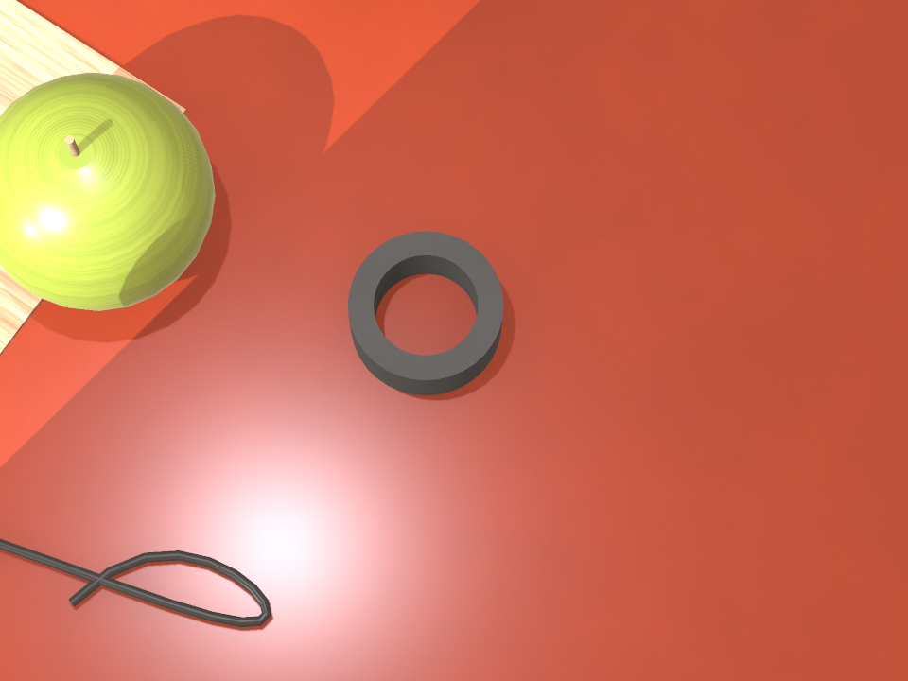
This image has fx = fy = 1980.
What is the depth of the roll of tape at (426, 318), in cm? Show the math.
True size ≈ 5.1 cm
Opposite edges: (426, 231), (426, 394)
Size in the image = 394 − 231 = 163 px
Distance = focal length × true size ÷ size in the image = 1980 × 5.1 ÷ 163 = 62.0 cm
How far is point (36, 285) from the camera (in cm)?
58.4
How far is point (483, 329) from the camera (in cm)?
60.4
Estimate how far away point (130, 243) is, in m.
0.572
